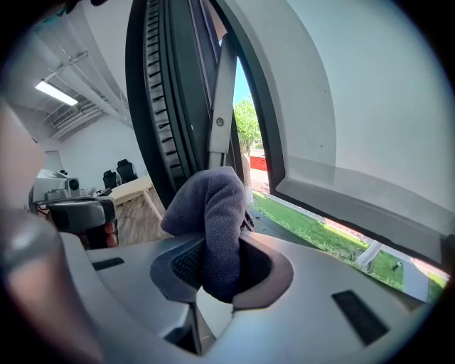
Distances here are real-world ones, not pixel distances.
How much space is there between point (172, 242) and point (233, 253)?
49 mm

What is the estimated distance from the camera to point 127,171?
2657 mm

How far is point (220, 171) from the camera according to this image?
0.11 metres

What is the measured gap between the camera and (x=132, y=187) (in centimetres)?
113.9

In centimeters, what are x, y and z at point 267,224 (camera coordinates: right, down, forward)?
(7.7, 8.4, 18.4)

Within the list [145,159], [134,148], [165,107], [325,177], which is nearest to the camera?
[165,107]

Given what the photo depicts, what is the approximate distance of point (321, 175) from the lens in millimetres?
144

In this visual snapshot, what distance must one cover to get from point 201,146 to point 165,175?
0.06 m

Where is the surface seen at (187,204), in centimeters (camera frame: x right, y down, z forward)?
(-4.0, 2.6, 10.6)

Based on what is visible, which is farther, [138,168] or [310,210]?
[138,168]

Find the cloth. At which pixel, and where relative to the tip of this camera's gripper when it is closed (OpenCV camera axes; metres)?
(212, 220), offset (-0.004, -0.018, -0.021)

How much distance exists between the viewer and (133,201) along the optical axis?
2434 millimetres

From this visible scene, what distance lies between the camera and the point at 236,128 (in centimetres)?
17.7

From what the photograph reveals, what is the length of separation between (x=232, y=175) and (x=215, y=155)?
52mm

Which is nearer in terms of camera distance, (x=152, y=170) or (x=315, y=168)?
(x=152, y=170)

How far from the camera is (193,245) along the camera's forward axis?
7.0 cm

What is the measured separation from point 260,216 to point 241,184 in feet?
0.45

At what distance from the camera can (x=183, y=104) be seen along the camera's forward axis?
93 millimetres
